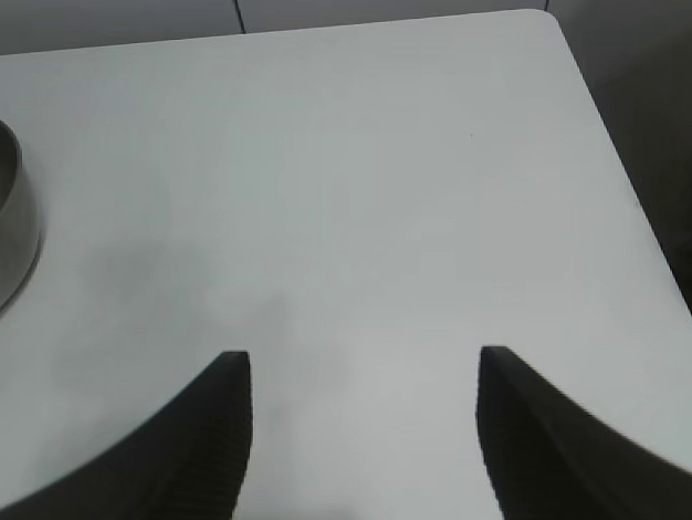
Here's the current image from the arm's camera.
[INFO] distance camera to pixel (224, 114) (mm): 494
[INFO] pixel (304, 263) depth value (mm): 391
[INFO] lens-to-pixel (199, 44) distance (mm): 563
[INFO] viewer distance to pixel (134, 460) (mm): 79
